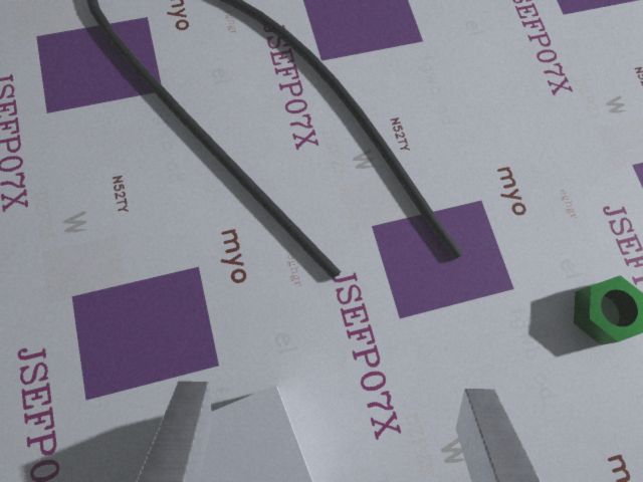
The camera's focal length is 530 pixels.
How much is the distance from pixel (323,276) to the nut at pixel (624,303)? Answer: approximately 6.6 inches
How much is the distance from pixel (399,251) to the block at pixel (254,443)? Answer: approximately 5.3 inches
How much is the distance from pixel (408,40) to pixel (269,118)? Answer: approximately 4.2 inches
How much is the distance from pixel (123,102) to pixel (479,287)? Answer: approximately 9.4 inches
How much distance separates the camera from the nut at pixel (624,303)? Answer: approximately 11.7 inches
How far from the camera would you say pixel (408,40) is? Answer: approximately 13.7 inches
